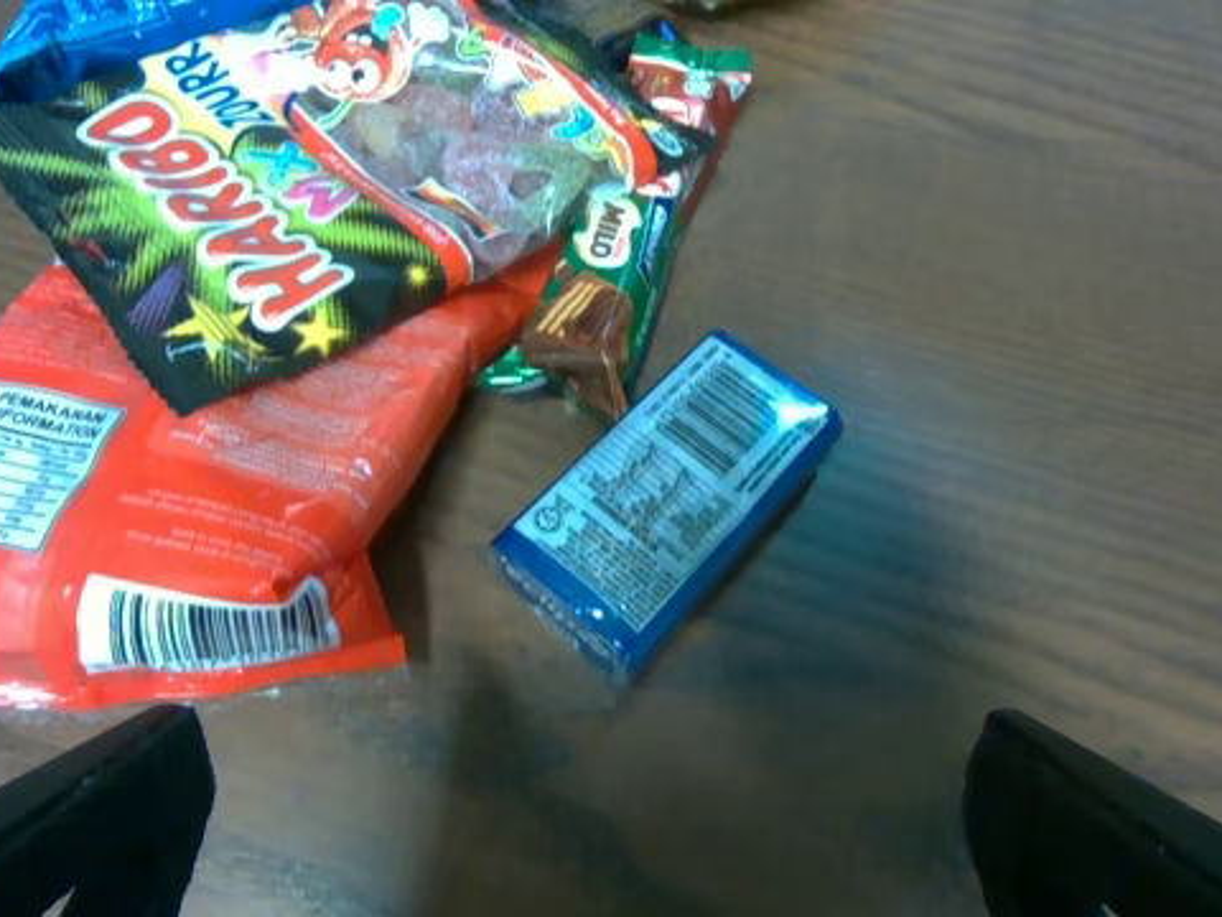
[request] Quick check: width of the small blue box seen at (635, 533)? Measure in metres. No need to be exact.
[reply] 0.04 m
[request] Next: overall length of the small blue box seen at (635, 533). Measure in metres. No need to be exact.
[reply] 0.08 m
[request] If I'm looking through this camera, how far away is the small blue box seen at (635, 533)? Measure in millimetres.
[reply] 171 mm
